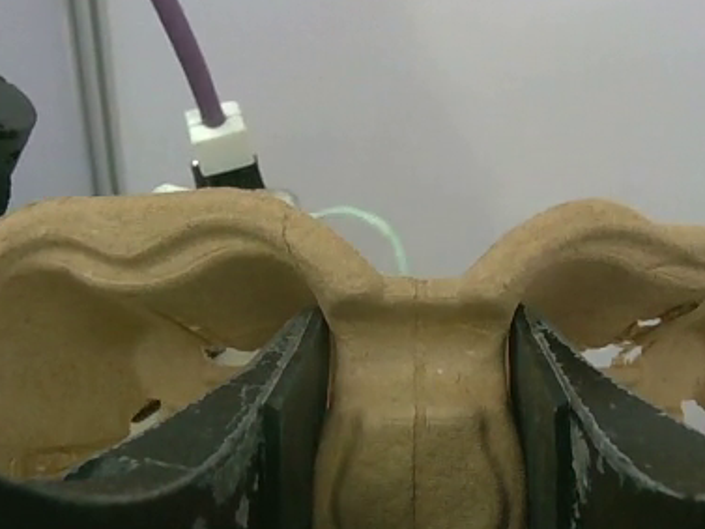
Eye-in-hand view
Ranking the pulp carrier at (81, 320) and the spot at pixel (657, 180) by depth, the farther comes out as the spot at pixel (657, 180).
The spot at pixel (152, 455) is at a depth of 8 centimetres.
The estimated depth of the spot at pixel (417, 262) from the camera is 64 centimetres.
